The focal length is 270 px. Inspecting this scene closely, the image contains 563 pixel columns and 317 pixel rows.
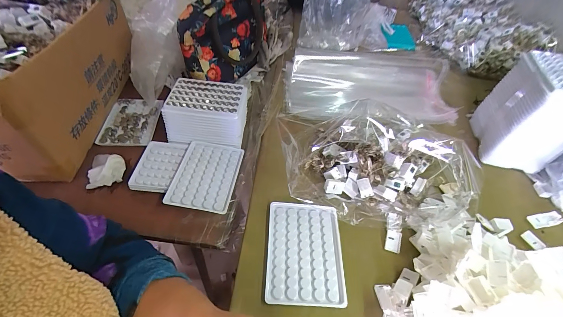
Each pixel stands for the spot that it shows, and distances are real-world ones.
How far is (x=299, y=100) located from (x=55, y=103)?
0.400 metres

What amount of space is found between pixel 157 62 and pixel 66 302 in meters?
0.428

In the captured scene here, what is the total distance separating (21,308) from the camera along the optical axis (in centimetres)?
18.5

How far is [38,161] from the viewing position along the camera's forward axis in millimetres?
380

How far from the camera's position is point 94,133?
0.470 meters

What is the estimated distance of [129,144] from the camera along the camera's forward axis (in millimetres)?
482

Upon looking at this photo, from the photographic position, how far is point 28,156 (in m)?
0.370

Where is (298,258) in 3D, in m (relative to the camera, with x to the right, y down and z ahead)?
(0.021, 0.125, 0.338)

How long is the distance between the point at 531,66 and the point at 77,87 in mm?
716

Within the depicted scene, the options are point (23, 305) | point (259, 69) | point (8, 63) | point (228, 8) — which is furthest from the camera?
point (259, 69)

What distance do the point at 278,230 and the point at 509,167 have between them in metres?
0.444

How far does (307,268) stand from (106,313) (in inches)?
8.15

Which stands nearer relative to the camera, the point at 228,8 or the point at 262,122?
the point at 262,122

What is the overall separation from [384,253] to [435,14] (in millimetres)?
732

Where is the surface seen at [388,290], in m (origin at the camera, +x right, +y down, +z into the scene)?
(0.120, 0.149, 0.304)

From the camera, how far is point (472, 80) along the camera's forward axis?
2.262 ft

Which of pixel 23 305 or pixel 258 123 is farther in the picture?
pixel 258 123

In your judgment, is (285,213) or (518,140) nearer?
(285,213)

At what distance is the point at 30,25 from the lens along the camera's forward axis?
0.413 meters

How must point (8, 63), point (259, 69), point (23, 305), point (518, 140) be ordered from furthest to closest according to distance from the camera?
point (259, 69) > point (518, 140) > point (8, 63) > point (23, 305)

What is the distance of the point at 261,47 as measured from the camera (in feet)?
2.047

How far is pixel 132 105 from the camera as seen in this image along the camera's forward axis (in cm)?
54.9

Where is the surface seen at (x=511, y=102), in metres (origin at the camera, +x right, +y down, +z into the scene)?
(0.392, -0.095, 0.460)
